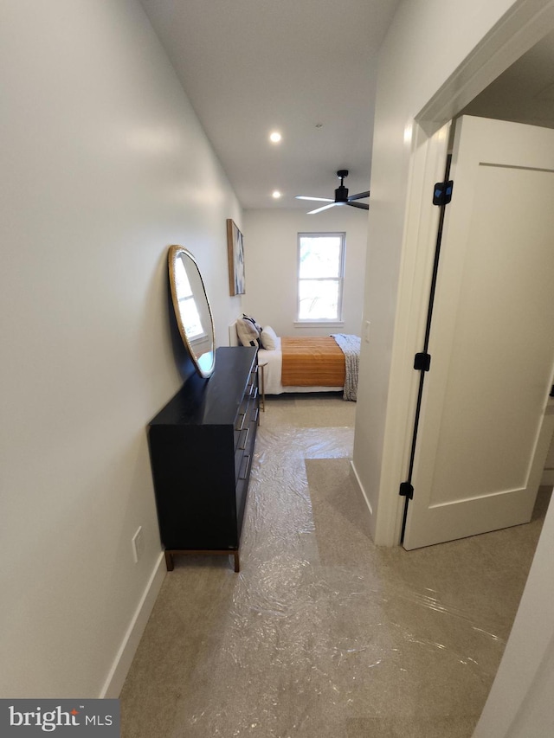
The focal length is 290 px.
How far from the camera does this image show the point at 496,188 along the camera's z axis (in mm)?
1197

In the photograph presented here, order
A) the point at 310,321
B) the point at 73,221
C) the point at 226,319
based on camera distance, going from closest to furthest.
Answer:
1. the point at 73,221
2. the point at 226,319
3. the point at 310,321

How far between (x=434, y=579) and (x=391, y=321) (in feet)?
4.26

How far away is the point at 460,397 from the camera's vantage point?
4.70 feet

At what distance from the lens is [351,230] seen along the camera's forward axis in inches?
198

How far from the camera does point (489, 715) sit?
2.55ft

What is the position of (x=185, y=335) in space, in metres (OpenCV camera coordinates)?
(-0.48, -0.18, 1.55)

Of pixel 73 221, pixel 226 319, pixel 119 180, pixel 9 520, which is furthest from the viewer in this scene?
pixel 226 319

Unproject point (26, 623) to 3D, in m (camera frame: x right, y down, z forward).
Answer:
(-0.57, 0.58, 0.66)

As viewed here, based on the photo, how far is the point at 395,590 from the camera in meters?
1.40

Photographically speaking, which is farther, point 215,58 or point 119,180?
point 215,58

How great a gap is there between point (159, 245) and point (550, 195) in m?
1.74

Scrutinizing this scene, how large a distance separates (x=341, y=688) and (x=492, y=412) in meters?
1.35

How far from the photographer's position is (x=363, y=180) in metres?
3.57

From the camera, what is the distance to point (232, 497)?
1375 mm

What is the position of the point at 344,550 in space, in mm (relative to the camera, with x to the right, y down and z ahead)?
(374, 1013, 1627)

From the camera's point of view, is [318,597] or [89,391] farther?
[318,597]

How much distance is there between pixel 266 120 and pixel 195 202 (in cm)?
84

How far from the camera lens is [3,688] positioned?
61cm

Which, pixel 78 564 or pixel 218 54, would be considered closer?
pixel 78 564

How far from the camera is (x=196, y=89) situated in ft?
5.85

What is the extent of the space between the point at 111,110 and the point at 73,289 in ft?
2.26

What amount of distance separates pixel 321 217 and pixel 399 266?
4.22 meters
